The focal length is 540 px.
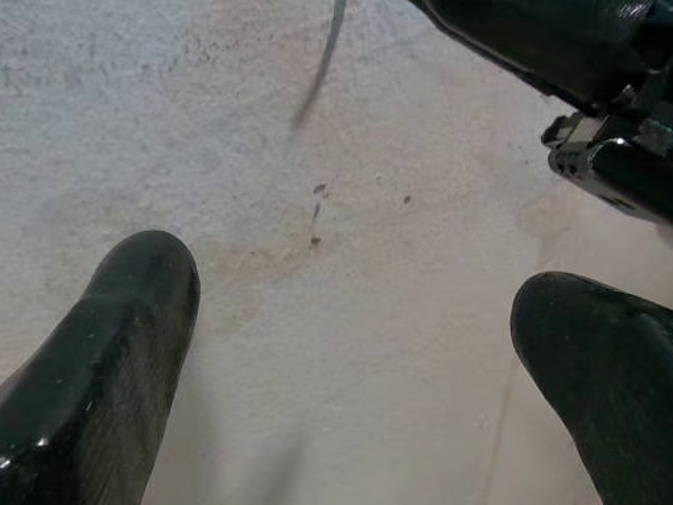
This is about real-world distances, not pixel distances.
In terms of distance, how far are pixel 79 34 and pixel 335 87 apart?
98mm

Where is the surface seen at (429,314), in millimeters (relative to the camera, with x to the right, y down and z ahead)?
(57, 38, 332)

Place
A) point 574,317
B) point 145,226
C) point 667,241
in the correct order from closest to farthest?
1. point 574,317
2. point 667,241
3. point 145,226

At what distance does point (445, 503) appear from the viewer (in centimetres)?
46.7

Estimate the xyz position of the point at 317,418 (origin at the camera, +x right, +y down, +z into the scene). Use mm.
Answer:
(-11, 98, 317)

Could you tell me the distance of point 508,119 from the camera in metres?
0.284

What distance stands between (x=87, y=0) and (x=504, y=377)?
376 mm

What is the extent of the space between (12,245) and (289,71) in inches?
4.56

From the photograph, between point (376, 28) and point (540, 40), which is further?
point (376, 28)

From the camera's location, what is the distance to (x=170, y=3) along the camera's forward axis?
171mm

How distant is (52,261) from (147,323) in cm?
13.5

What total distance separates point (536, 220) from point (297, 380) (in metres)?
0.181

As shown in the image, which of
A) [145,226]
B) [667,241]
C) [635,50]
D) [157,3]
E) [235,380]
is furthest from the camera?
[235,380]

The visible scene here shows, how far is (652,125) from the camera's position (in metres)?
0.120

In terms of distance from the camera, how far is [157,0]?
168mm

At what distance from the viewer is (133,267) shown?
8.5cm

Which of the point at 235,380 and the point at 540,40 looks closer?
the point at 540,40

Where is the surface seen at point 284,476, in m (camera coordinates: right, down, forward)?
(-0.032, 0.136, 0.325)

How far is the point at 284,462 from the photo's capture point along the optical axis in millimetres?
318

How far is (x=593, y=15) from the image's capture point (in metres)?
0.115

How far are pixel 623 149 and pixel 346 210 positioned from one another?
0.478ft

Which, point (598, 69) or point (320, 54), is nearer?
point (598, 69)

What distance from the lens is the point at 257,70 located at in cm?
19.8
